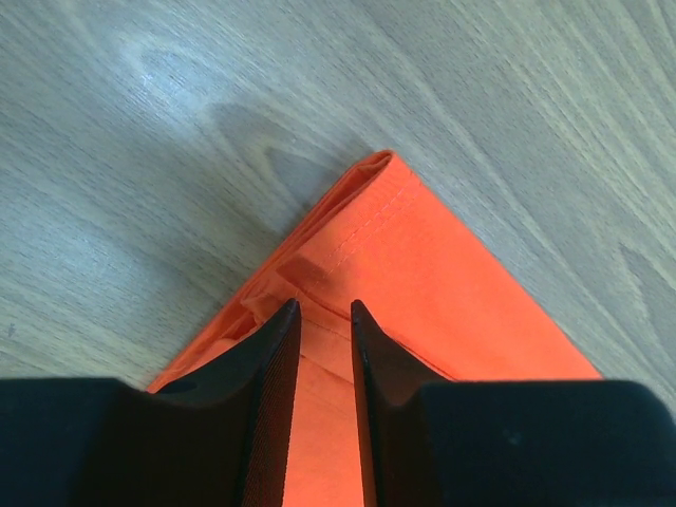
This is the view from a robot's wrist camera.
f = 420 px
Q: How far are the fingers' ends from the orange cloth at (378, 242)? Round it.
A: ~3 centimetres
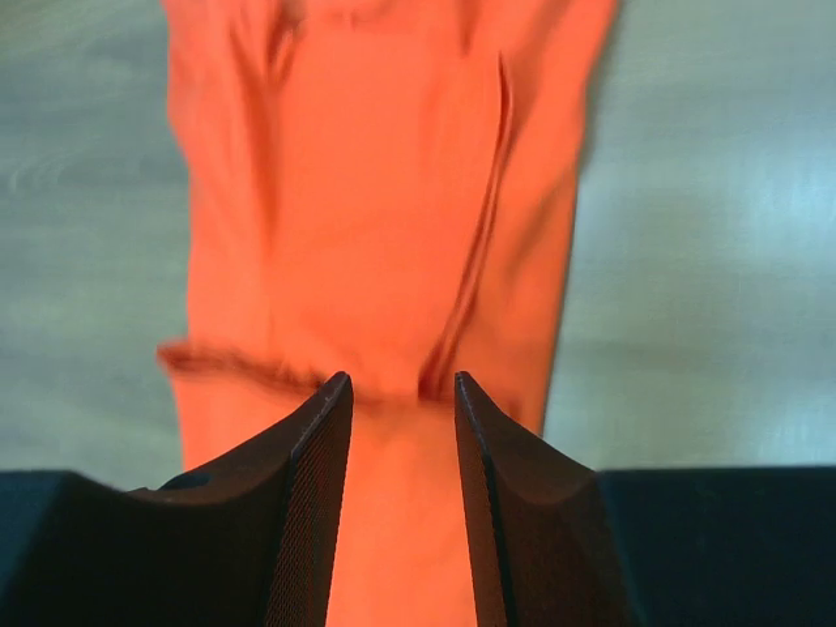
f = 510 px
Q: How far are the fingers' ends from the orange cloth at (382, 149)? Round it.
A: ~13 centimetres
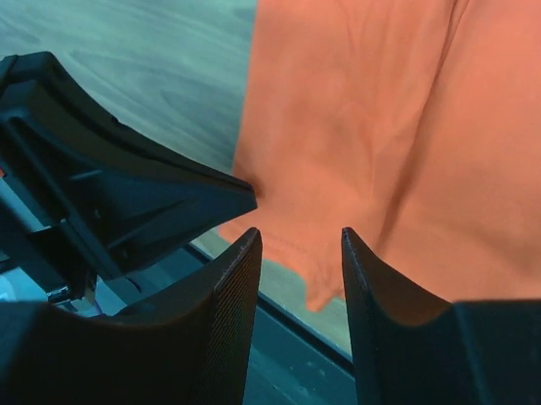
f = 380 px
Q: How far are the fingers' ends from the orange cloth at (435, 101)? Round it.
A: ~8 centimetres
